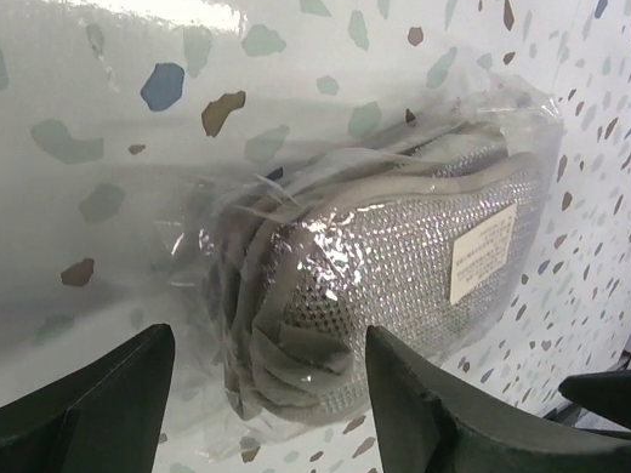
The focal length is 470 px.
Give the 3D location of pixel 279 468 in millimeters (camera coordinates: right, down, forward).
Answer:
(-20, 127, 252)

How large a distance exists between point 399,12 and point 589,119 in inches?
8.99

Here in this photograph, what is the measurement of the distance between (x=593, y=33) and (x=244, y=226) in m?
0.288

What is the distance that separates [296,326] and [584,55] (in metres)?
0.286

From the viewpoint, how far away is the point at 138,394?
0.110m

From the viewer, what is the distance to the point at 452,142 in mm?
185

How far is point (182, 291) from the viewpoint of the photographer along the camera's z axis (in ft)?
0.568

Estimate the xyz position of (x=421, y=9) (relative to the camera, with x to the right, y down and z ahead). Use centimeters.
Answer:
(4.5, -9.6, 20.4)

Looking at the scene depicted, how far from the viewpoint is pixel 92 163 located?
0.137m

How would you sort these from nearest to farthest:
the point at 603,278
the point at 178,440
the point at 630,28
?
1. the point at 178,440
2. the point at 630,28
3. the point at 603,278

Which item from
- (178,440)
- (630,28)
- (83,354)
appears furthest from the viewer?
(630,28)

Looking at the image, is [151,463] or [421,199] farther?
[421,199]

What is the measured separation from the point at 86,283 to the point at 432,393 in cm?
11.3

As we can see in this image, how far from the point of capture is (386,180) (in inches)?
6.34

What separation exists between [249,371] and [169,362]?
0.97 inches

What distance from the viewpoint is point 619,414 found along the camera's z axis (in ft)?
0.830

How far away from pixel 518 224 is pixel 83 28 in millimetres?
181

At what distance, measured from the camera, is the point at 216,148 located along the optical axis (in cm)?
16.3

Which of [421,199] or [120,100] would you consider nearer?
[120,100]

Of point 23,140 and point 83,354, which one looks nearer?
point 23,140

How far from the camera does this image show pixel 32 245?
0.133 metres

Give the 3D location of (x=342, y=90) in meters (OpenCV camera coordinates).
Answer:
(0.011, -0.058, 0.191)

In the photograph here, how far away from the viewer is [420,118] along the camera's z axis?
0.750ft
